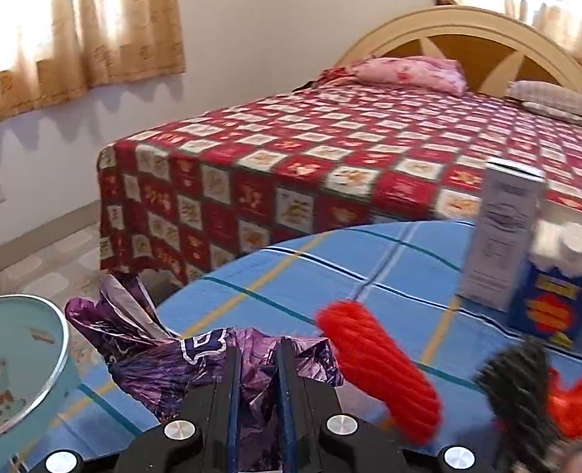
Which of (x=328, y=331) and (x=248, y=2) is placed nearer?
(x=328, y=331)

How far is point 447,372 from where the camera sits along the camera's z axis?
0.841 ft

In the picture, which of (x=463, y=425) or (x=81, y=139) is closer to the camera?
(x=463, y=425)

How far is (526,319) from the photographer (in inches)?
11.47

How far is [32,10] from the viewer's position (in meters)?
1.19

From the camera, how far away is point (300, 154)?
765mm

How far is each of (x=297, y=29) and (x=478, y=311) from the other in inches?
111.36

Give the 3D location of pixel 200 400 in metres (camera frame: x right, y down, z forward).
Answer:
(-0.022, 0.040, 0.086)

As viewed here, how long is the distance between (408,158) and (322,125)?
380mm

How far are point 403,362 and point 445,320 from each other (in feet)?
0.47

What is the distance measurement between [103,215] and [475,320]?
112.3 cm

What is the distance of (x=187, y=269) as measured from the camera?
1.01m

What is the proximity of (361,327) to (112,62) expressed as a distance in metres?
1.95

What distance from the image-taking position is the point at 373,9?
2.27 m

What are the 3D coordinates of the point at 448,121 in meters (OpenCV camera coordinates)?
(0.531, -0.384, 1.172)

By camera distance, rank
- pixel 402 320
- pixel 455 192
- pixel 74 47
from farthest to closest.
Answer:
pixel 74 47, pixel 455 192, pixel 402 320

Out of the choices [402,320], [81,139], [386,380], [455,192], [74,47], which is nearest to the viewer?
[386,380]

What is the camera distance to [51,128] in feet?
5.06

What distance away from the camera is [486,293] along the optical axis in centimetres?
32.3

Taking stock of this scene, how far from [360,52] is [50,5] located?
194.0cm

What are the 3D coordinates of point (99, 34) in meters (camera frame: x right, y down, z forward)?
(-0.873, -0.975, 1.470)

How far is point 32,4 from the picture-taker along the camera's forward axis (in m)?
1.18

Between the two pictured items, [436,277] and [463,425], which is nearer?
[463,425]
